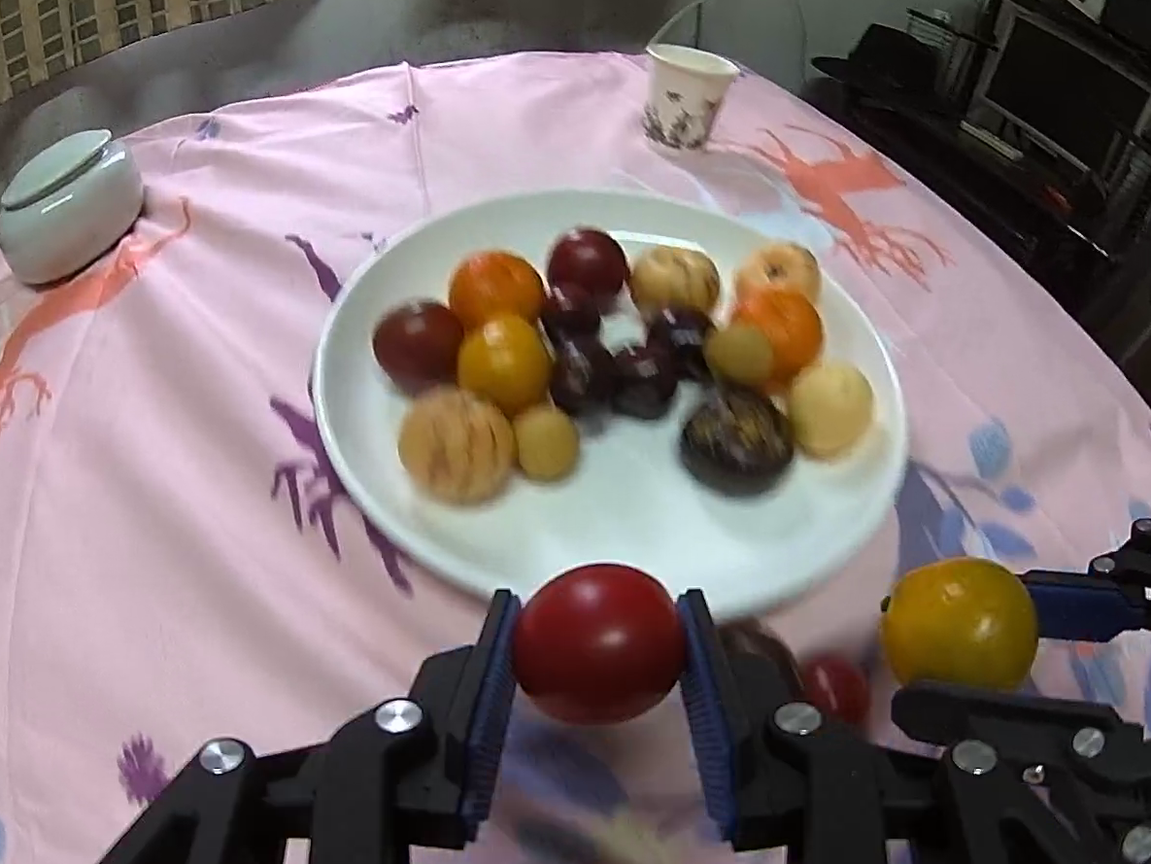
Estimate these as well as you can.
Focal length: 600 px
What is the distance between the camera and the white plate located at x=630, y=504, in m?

0.226 m.

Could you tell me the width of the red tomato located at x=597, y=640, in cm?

3.2 cm.

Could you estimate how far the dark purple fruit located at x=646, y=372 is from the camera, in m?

0.238 m.

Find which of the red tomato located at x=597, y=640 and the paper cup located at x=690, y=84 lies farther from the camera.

The paper cup.

